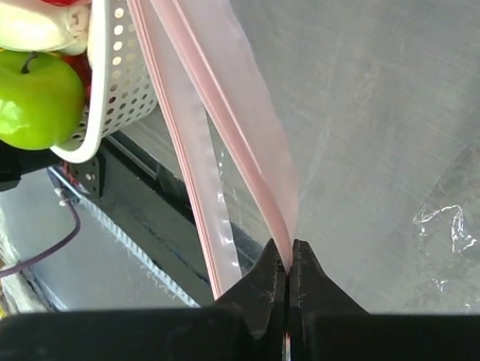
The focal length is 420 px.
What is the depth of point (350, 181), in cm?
29.8
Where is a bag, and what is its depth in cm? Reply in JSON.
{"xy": [434, 103], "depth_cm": 24.2}
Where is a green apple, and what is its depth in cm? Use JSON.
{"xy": [27, 98], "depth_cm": 31.5}
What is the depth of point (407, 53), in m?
0.241
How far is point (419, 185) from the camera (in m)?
0.267
